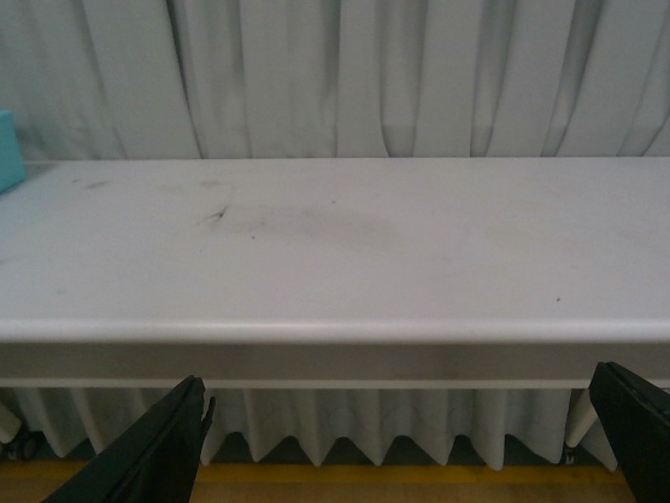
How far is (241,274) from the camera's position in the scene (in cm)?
47.7

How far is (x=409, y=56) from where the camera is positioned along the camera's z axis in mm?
671

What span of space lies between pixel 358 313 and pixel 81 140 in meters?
0.578

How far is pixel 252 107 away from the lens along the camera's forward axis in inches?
27.60

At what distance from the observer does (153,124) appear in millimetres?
724

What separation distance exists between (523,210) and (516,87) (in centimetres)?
20.8

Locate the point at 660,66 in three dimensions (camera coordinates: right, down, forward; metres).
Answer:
(0.457, -0.258, 0.672)

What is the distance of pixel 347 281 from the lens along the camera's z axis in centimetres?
46.3

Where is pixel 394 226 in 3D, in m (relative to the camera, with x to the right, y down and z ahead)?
(0.068, -0.029, 0.552)

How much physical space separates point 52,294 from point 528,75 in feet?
2.122

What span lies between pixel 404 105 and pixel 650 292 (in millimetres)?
413

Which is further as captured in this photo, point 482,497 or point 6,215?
point 482,497

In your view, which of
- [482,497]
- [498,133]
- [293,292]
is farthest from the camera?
[482,497]

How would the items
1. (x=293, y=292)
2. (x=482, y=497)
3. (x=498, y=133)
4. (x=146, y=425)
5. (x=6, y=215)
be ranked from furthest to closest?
(x=482, y=497), (x=498, y=133), (x=6, y=215), (x=293, y=292), (x=146, y=425)

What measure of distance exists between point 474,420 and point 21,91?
0.956 m

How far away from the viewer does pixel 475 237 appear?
528 mm

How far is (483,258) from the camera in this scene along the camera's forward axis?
49.2 centimetres

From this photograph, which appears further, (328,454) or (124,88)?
(328,454)

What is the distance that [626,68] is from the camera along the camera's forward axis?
65.6cm

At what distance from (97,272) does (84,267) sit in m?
0.018

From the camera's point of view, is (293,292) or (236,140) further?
(236,140)

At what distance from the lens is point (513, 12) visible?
643mm

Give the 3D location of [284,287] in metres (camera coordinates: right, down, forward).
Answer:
(-0.047, 0.035, 0.458)
